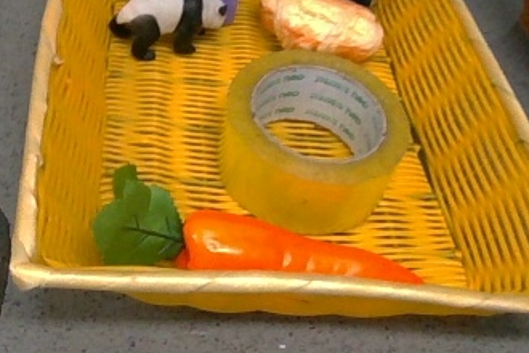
what depth is the tape @ [303, 193] at
No need to be exact. 36 cm.
what depth is the basket @ [475, 188] at
No need to be exact. 40 cm.
to reach the tape @ [303, 193] do the jaws go right? Return a boolean. True
Compared with the jaws, is the basket @ [475, 188] on the left or the right? Right.
